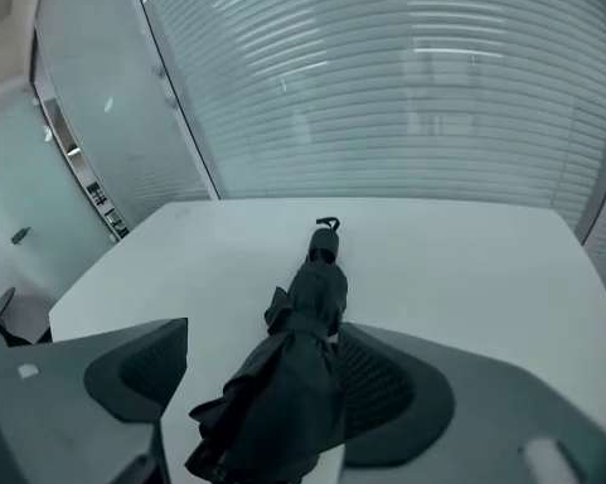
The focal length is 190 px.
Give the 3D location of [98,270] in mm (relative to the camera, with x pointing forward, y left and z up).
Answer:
(355, 576, -92)

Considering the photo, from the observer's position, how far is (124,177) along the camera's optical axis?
2.274 feet

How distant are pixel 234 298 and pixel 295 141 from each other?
1.114 feet

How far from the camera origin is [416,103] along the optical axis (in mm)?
274

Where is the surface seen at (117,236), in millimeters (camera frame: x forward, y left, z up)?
(1692, 2283, 48)

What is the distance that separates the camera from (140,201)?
2.481 feet

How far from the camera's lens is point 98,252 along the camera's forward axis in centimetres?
151.2

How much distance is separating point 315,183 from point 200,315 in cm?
36.0

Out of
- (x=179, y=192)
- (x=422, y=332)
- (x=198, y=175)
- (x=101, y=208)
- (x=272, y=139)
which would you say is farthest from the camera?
(x=101, y=208)

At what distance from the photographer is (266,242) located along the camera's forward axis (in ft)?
1.105

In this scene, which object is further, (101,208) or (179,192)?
(101,208)

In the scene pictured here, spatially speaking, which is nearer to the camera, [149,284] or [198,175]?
[149,284]

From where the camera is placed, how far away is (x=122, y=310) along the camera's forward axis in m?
0.253

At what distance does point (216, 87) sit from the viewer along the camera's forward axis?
343mm

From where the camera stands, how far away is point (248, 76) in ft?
1.029

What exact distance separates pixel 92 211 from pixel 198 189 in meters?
2.245

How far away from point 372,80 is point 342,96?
6.2 cm

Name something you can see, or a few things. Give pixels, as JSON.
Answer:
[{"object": "folded umbrella", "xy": [311, 294]}]
